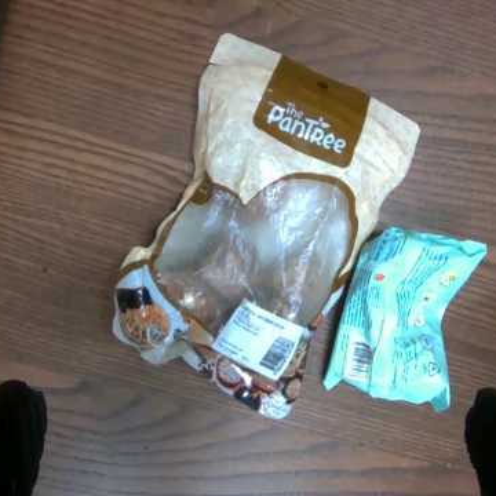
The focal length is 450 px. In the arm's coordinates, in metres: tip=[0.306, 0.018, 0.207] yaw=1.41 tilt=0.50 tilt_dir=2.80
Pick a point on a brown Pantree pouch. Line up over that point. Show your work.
Brown Pantree pouch: pixel (228, 290)
Where the gripper would land: (222, 314)
Gap right in the image ≈ 0.004 m
Gap up in the image ≈ 0.015 m
Image right, in the arm's axes = (cos(yaw), sin(yaw)) = (cos(1.41), sin(1.41)) = (0.160, 0.987)
Image up, in the arm's axes = (-sin(yaw), cos(yaw)) = (-0.987, 0.160)
Move = gap right · image right + gap up · image up = 0.004 · (0.160, 0.987) + 0.015 · (-0.987, 0.160) = (-0.014, 0.006) m
Goal = tip + move = (0.306, 0.018) + (-0.014, 0.006) = (0.292, 0.024) m
Length of the move = √((-0.014)² + 0.006²) = 0.015 m
Lined up already (within 0.02 m)? 0.015 < 0.02, so yes
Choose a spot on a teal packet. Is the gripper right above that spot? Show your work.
Teal packet: pixel (414, 269)
Where the gripper would land: (222, 314)
Gap right in the image ≈ 0.123 m
Gap up in the image ≈ 0.028 m
Image right, in the arm's axes = (cos(yaw), sin(yaw)) = (cos(1.41), sin(1.41)) = (0.160, 0.987)
Image up, in the arm's axes = (-sin(yaw), cos(yaw)) = (-0.987, 0.160)
Move = gap right · image right + gap up · image up = 0.123 · (0.160, 0.987) + 0.028 · (-0.987, 0.160) = (-0.008, 0.126) m
Goal = tip + move = (0.306, 0.018) + (-0.008, 0.126) = (0.298, 0.144) m
Length of the move = √((-0.008)² + 0.126²) = 0.126 m
Lined up (within 0.02 m)? 0.126 ≥ 0.02, so no
